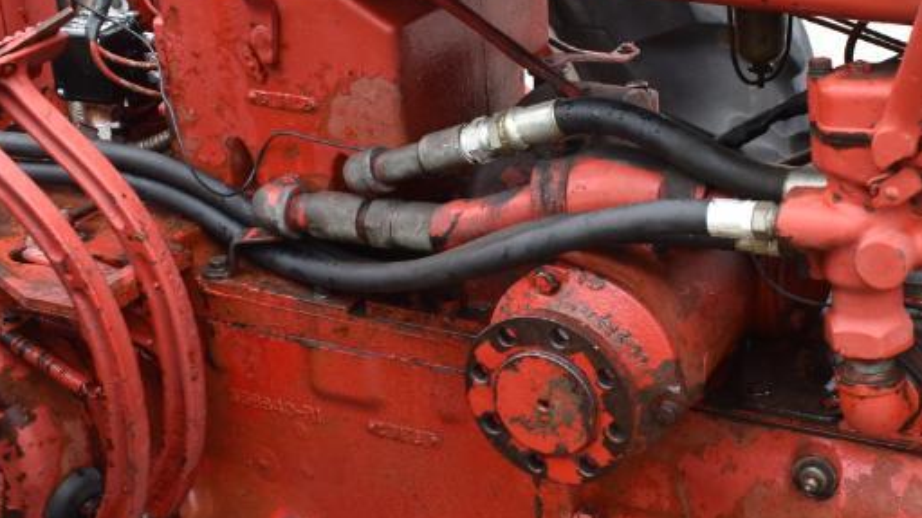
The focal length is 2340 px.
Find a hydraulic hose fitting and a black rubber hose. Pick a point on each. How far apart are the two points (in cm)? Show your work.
Hydraulic hose fitting: pixel (453, 148), depth ≈ 150.3 cm
Black rubber hose: pixel (459, 257), depth ≈ 148.8 cm
Difference across the image ≈ 7.0 cm
Depth difference = 150.3 - 148.8 = 1.5 cm
Straight-line distance = √(difference across the image² + depth difference²) = √(7.0² + 1.5²) = 7.2 cm
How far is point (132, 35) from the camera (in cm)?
196.5
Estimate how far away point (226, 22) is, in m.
1.59
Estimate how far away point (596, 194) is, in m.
1.46
